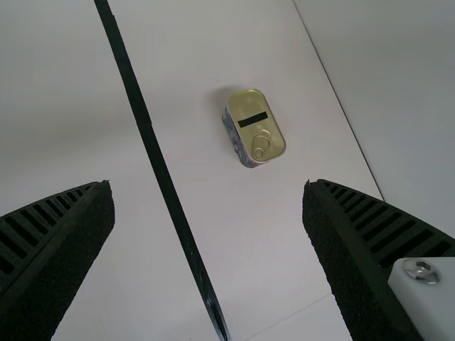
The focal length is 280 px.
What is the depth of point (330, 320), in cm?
38.4
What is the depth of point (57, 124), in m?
0.359
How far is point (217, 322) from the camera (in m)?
0.351
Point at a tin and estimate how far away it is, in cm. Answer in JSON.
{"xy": [254, 126], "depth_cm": 37.1}
